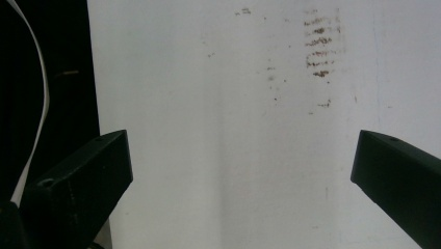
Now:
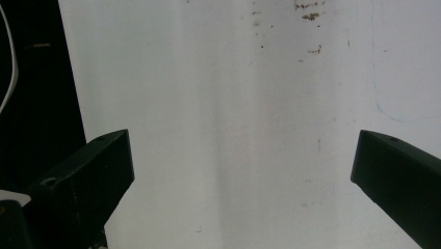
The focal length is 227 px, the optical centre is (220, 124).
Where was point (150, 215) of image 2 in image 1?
out of view
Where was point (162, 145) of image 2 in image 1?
[177, 187]
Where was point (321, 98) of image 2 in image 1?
[330, 148]
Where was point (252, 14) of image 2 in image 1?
[267, 69]
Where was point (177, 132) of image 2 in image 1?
[192, 174]
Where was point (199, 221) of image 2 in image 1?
out of view
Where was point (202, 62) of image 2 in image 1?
[219, 111]
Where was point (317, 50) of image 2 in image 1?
[326, 104]
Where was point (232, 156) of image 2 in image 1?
[243, 199]
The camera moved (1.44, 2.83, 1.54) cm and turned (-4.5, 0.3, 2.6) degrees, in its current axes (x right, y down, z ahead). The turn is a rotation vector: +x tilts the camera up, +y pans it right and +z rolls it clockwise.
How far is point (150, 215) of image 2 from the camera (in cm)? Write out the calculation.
Same point in image 1: out of view, so can't triangulate
Depth ≈ 24.0 cm
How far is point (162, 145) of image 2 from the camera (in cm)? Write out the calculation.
Same point in image 1: (177, 187)
Lens distortion: small
Without the rotation = (177, 187) rotated by (4.5, -0.3, -2.6) degrees = (179, 170)
Parallax in y = 170 - 145 = 25 px
Pixels from centre = 170 - 124 = 46 px
Depth = (focal length · move down - pixels from centre · move ahead) / parallax = (227 · 2.83 - 46 · 1.54) / 25 = (642.41 - 70.84) / 25 = 571.57 / 25 = 22.9 cm
